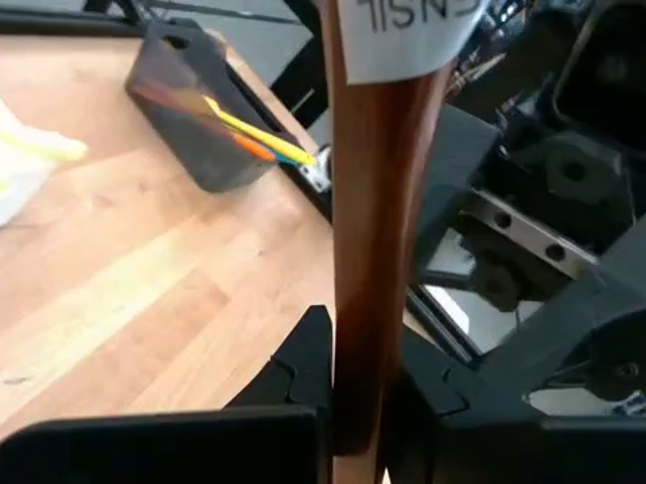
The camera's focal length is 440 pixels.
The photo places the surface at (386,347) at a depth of 69 mm.
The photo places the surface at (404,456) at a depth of 72 mm.
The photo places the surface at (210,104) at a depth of 482 mm.
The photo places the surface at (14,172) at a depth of 249 mm.
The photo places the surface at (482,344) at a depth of 793 mm.
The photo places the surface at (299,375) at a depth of 69 mm.
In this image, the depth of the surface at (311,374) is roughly 70 mm.
